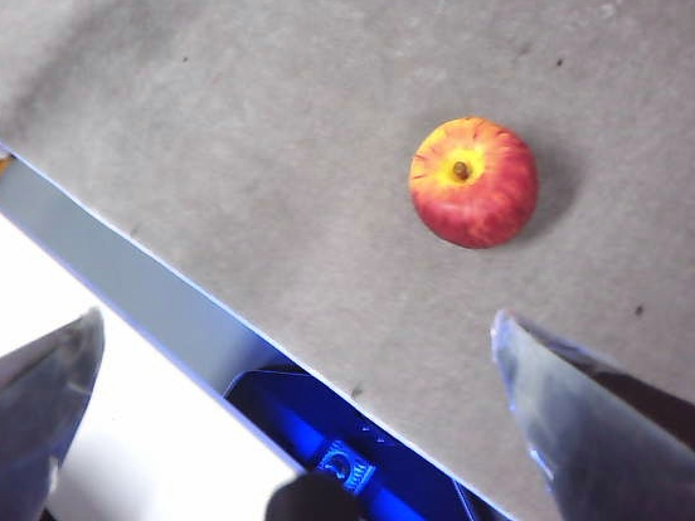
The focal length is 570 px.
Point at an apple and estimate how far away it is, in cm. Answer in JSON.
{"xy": [472, 181], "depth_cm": 30.3}
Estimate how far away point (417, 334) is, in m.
0.35
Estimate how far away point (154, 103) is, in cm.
49.3
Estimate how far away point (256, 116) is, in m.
0.45
